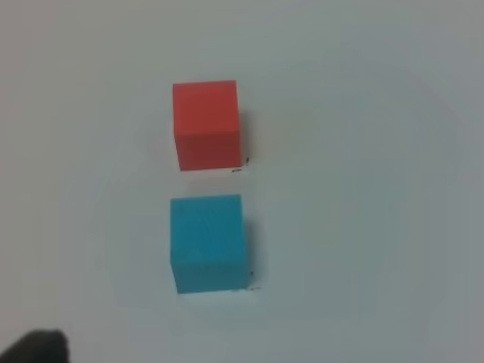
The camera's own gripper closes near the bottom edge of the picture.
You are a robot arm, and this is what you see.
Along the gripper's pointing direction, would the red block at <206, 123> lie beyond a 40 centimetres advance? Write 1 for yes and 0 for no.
0
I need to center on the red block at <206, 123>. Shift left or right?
left
